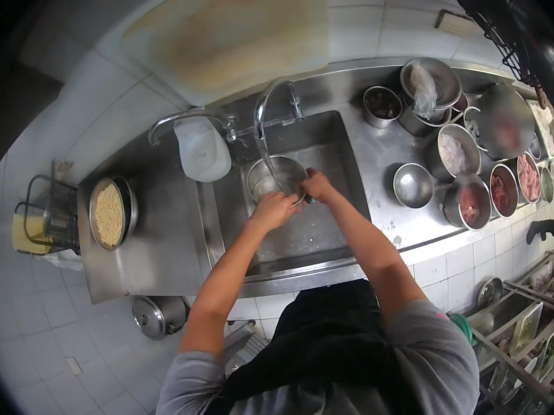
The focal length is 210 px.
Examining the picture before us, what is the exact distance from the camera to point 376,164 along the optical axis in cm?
58.4

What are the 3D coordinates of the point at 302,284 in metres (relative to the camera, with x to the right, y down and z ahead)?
(0.074, 0.224, 0.590)

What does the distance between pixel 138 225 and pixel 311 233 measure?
0.800m

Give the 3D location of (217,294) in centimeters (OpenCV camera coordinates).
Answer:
(-11.4, 16.4, 37.1)

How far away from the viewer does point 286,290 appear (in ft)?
1.939

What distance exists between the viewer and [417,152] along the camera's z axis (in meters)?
0.553

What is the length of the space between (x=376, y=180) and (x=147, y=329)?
161.4 centimetres

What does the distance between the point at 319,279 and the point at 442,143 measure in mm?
574

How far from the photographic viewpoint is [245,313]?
1.483 meters

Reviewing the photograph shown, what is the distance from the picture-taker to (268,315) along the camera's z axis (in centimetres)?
138.6

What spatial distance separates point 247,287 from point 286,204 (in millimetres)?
292

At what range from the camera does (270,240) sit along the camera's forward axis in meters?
0.965

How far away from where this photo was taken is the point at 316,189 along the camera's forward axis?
1.778 ft

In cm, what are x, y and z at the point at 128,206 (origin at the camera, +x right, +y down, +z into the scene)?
(-61.3, -1.4, 71.6)

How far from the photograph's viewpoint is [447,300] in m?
1.012

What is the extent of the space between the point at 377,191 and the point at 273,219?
329 millimetres

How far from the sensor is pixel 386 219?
0.573m

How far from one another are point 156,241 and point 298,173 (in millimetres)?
666
